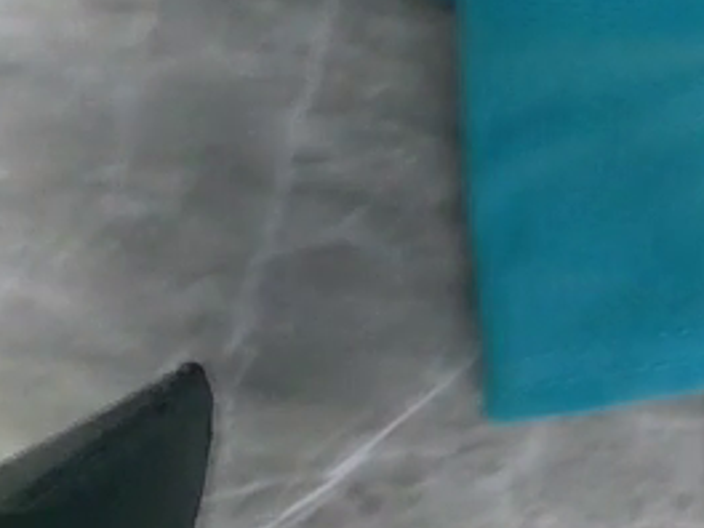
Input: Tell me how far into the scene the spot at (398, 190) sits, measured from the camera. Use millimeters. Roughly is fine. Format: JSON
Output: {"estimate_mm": 161}
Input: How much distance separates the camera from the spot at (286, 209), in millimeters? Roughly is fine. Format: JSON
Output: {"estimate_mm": 162}
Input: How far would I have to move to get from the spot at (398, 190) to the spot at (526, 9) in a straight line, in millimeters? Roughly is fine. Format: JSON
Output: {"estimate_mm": 35}
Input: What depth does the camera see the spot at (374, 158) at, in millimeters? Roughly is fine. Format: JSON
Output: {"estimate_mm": 158}
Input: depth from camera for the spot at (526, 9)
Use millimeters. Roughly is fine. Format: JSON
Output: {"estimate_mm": 141}
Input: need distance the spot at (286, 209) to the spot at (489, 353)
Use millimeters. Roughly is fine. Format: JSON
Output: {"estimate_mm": 43}
